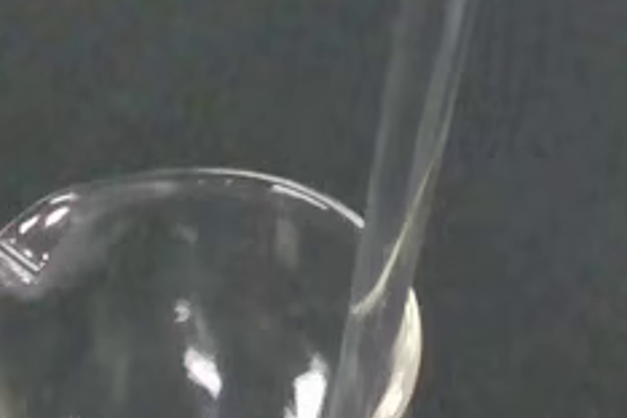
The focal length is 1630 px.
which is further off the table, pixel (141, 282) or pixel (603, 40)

pixel (141, 282)

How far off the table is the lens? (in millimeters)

283

